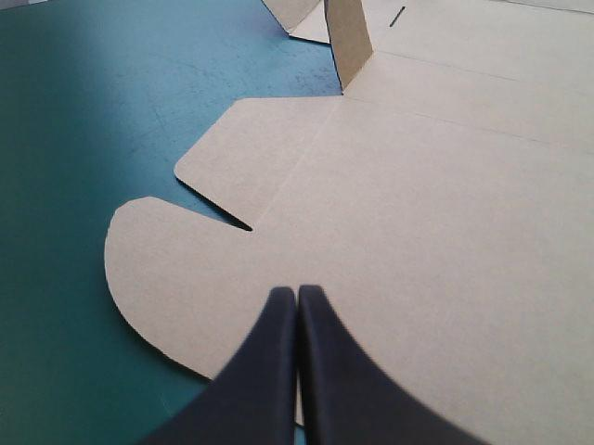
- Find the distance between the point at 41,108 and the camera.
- Depth: 443 mm.
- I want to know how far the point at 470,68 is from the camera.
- I'd say 460 mm.
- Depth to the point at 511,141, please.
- The camera is 381 mm from the point at 511,141.
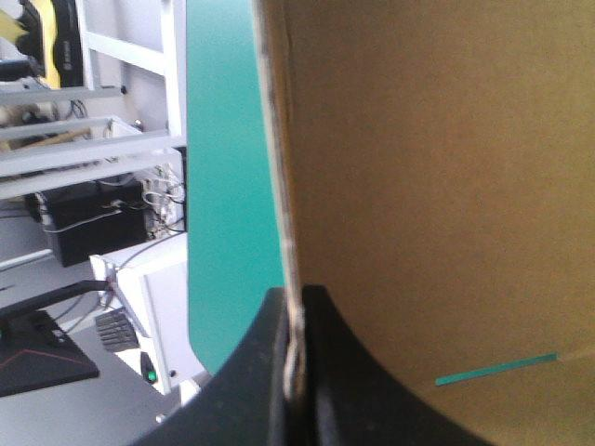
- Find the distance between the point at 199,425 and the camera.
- Depth: 63 mm.
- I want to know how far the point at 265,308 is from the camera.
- I'd say 103 mm.
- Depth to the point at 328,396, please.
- The camera is 71 mm from the point at 328,396.
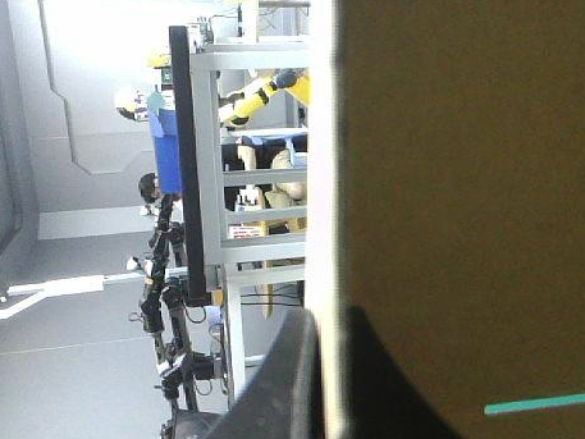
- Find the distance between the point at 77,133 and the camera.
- Depth: 4773 mm.
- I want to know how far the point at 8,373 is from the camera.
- I'd say 3671 mm.
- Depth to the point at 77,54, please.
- The camera is 4564 mm from the point at 77,54.
